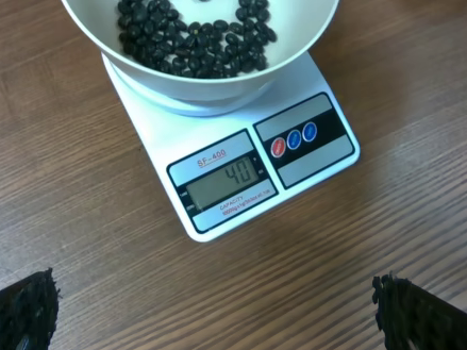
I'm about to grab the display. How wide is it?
0.8 in

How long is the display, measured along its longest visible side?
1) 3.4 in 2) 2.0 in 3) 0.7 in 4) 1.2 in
2

